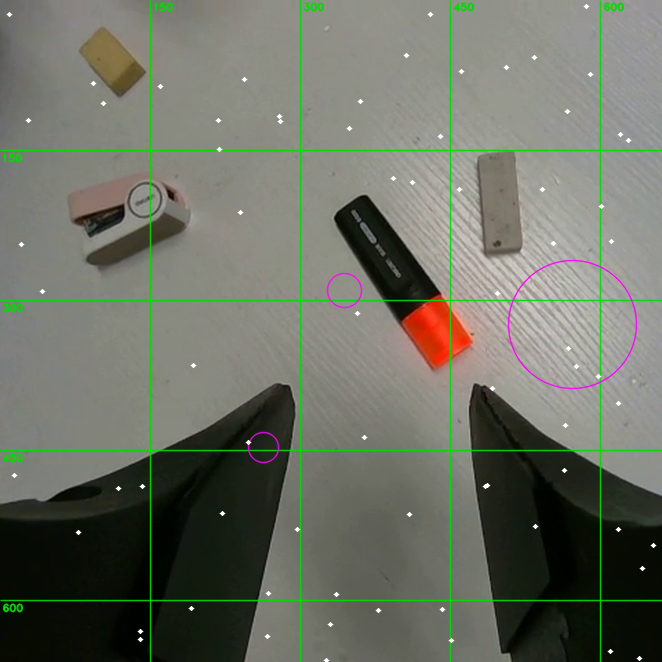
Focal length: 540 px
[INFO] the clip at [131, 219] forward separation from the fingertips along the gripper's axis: 6 in
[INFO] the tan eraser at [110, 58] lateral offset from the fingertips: 7 in left
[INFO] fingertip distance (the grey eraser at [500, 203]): 7 in
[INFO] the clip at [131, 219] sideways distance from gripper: 6 in left
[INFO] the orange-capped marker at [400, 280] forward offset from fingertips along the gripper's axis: 5 in
